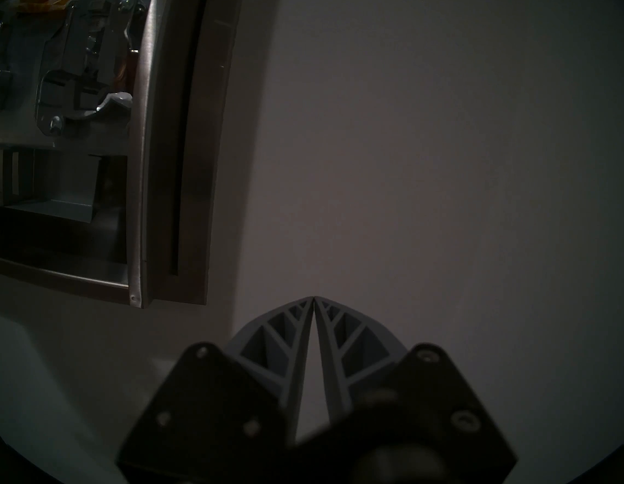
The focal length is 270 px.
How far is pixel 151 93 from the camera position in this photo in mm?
123

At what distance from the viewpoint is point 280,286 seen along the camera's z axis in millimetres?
232

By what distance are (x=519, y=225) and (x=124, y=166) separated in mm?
333

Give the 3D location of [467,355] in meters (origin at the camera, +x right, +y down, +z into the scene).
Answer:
(0.169, 0.125, 0.272)

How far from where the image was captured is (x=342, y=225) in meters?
0.223

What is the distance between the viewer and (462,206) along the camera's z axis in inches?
9.01

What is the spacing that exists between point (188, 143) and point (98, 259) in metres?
0.100

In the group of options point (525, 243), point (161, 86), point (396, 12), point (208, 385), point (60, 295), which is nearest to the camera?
point (208, 385)

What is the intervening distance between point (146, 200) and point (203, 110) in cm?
7.7

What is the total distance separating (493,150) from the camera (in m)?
0.218

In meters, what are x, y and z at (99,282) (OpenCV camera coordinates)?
(-0.134, 0.026, 0.153)

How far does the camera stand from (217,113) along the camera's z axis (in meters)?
0.176

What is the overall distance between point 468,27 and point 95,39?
27.8cm

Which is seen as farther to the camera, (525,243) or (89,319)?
(525,243)

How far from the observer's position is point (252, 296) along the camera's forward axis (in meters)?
0.231

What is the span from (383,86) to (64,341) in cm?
37.3

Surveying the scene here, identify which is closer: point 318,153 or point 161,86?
point 161,86

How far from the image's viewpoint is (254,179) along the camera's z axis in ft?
0.677

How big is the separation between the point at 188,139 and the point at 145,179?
0.188 feet

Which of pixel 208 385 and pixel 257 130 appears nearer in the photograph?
pixel 208 385

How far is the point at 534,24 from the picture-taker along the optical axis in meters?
0.187

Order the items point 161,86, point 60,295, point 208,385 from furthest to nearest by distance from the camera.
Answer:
point 60,295 → point 161,86 → point 208,385

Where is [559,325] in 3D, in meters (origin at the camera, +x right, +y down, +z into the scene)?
(0.306, 0.106, 0.277)
